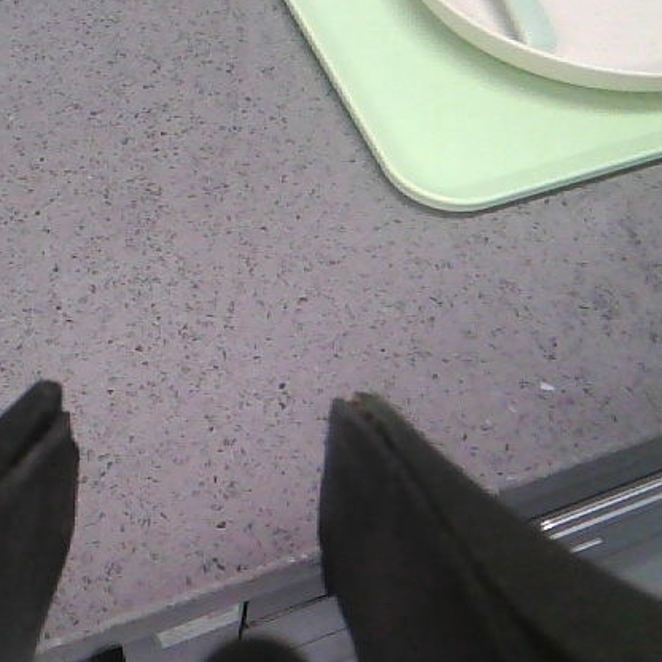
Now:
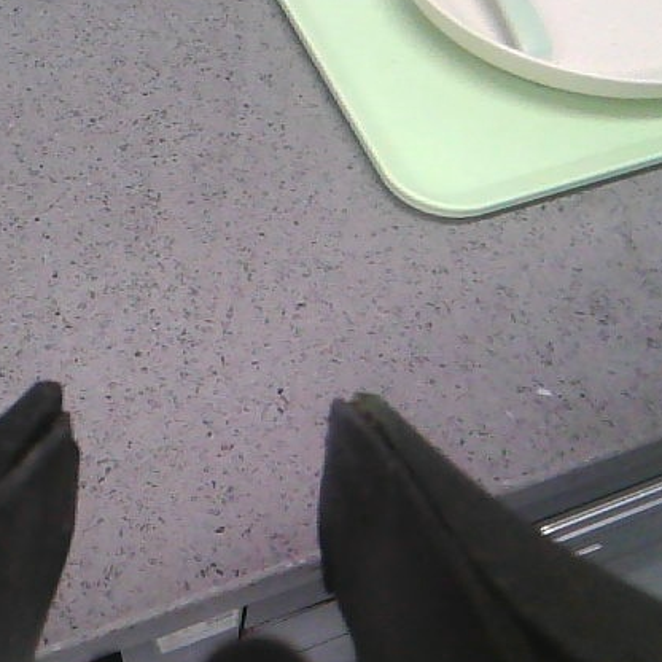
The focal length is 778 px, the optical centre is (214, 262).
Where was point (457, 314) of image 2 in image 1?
[460, 308]
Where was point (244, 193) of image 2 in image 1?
[245, 187]
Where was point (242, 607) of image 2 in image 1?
[243, 602]
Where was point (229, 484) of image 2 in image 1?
[231, 479]
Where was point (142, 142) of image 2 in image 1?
[143, 135]
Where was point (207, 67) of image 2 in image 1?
[208, 60]
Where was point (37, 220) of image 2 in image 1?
[38, 214]
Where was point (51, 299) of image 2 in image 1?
[52, 294]
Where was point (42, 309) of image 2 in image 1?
[42, 303]
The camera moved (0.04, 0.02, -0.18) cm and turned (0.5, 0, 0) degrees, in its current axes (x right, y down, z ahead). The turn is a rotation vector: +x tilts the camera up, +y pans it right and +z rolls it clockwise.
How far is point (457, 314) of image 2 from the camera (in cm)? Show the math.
Match in image 1: (460, 308)
Lens distortion: small
Corrected for the turn = (460, 308) rotated by (-0.5, 0, 0) degrees = (460, 315)
Parallax in x = 460 - 457 = 3 px, too small to triangulate
Depth ≈ 33.2 cm
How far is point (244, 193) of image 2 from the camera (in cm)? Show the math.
Match in image 1: (245, 187)
Lens distortion: small
Corrected for the turn = (245, 187) rotated by (-0.5, 0, 0) degrees = (245, 194)
Parallax in x = 245 - 244 = 1 px, too small to triangulate
Depth ≈ 36.9 cm
